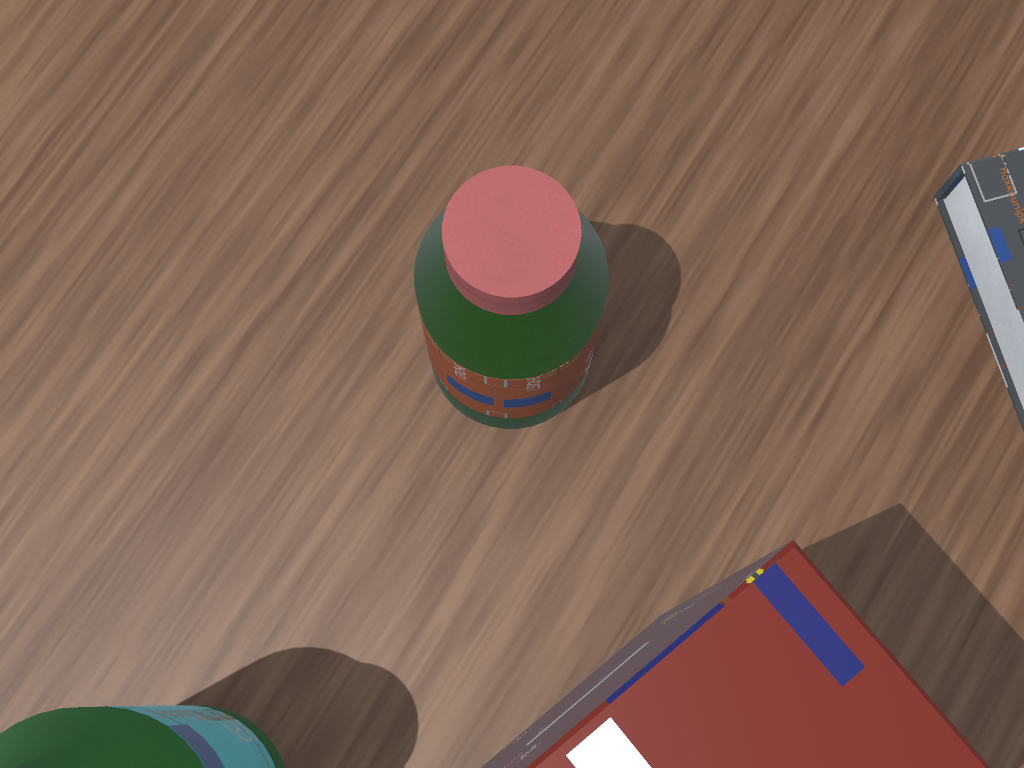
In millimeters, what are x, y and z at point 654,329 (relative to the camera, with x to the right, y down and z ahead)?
(41, -16, 379)

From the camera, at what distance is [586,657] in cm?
35.7

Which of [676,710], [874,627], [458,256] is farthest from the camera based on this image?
[874,627]

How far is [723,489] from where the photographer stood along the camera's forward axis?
36.8 cm

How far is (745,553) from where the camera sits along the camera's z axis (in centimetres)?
36.4

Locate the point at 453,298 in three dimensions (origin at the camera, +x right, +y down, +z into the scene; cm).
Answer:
(-1.3, -1.9, 29.6)

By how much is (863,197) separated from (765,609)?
22.8 cm

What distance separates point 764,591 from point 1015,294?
201mm

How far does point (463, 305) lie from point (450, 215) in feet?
0.07

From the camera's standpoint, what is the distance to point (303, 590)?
36.1cm

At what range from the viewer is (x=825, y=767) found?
184mm

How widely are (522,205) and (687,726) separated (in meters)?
0.13

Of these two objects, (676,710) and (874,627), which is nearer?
(676,710)

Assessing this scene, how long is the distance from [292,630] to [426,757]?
0.164 ft

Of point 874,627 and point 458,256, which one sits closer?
point 458,256

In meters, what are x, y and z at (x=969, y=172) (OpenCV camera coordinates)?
(0.127, -0.059, 0.364)

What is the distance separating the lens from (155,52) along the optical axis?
399 millimetres

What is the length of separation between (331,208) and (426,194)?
1.11 inches

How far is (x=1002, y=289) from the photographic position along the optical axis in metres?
0.37

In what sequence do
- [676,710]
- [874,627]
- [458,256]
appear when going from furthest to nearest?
[874,627] > [458,256] > [676,710]

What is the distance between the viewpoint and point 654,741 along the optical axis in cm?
18.5

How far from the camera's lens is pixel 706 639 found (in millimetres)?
188
